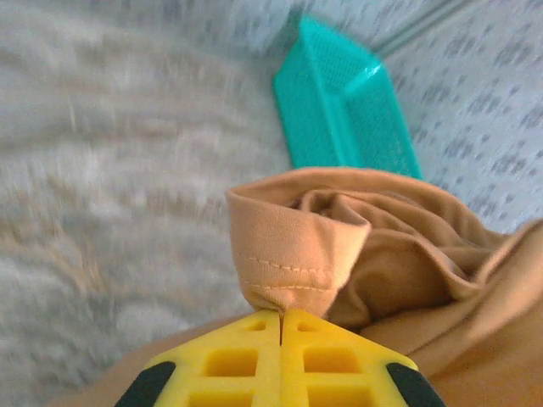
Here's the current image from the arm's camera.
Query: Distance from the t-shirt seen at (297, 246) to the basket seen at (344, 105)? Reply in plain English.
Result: Close to 0.636 m.
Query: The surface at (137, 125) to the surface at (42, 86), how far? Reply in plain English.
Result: Roughly 0.088 m in a straight line.
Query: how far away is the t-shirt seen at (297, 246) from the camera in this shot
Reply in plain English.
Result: It's 0.085 m away.
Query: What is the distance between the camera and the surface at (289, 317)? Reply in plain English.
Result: About 0.083 m from the camera.
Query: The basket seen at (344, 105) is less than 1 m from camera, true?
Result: yes
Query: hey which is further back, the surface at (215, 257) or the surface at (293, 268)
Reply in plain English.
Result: It would be the surface at (215, 257).
